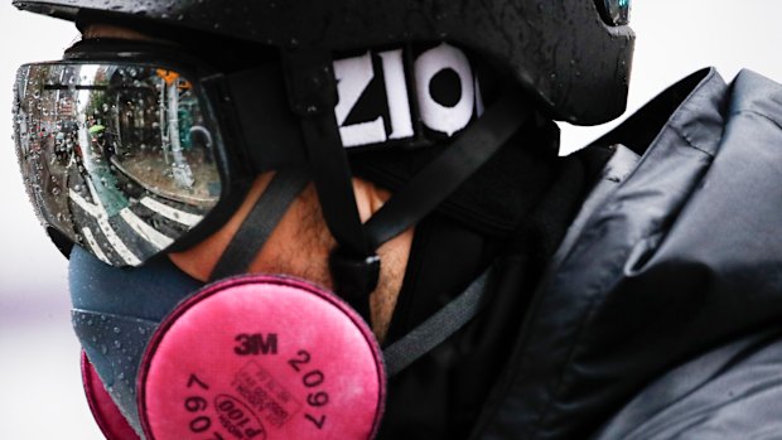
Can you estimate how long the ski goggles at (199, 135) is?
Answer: 20 cm
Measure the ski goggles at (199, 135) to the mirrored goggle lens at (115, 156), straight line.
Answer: 4 cm
